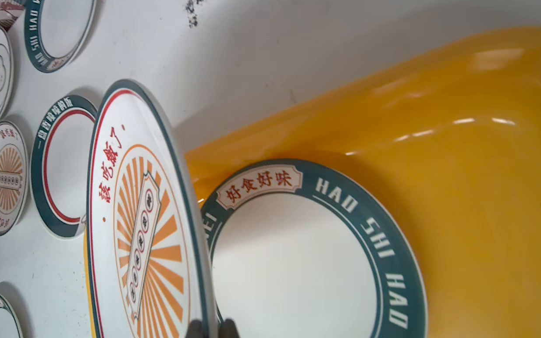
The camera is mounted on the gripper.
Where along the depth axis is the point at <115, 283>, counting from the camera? 18.3 centimetres
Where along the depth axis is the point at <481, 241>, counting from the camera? 20.8 centimetres
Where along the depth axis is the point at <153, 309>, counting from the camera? 14.8 centimetres
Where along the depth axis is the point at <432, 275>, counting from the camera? 21.6 centimetres
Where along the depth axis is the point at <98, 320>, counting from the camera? 19.5 centimetres
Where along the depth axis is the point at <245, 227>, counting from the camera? 25.4 centimetres
